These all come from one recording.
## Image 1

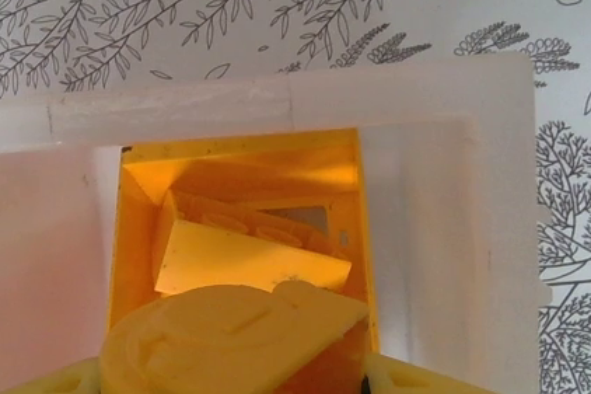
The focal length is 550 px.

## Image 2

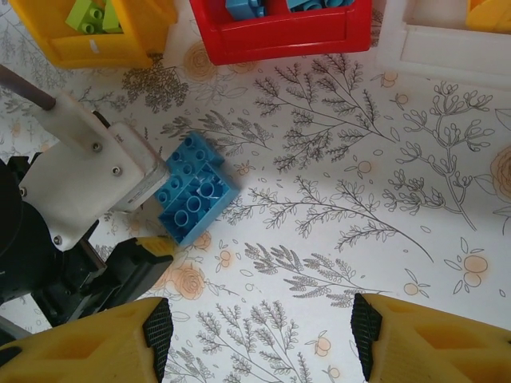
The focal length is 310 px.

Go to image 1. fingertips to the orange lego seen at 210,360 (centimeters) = 2.8
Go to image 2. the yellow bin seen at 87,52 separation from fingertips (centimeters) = 29.6
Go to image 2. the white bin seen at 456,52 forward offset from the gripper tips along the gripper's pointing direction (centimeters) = 12.4
